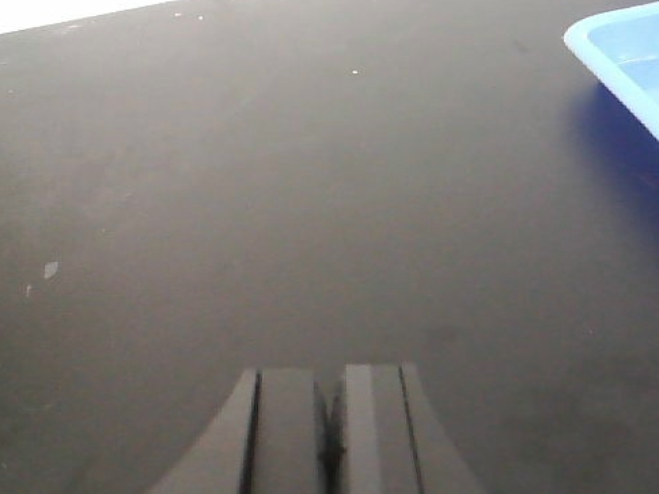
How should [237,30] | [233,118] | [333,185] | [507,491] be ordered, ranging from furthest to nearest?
[237,30] > [233,118] > [333,185] > [507,491]

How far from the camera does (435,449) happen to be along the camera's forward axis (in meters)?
0.089

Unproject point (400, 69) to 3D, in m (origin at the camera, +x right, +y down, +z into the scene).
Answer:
(0.055, -0.137, 0.517)

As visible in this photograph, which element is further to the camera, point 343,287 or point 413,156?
point 413,156

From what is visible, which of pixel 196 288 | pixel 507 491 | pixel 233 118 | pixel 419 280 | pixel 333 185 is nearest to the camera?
pixel 507 491

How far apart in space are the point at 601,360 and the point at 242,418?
209 millimetres

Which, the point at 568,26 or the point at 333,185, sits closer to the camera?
the point at 333,185

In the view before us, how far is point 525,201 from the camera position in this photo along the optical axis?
1.164 feet

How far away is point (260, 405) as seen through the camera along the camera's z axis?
0.101 m

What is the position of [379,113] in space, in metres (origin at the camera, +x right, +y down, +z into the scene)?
(0.035, -0.093, 0.466)

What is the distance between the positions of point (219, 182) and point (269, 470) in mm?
355

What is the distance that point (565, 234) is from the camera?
328mm

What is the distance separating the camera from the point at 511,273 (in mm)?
313

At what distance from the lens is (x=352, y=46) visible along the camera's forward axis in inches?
22.45

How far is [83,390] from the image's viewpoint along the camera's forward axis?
0.305 metres

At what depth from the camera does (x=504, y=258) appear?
1.059ft

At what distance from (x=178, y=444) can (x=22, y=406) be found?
0.277 ft

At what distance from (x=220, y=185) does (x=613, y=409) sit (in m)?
0.269

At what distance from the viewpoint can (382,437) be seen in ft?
0.300

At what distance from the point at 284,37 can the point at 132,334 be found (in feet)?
1.236

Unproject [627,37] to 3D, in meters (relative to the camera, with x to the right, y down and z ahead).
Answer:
(0.196, -0.138, 0.442)

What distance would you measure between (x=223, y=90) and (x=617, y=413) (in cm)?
40.4

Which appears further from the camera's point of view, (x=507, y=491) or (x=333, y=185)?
(x=333, y=185)
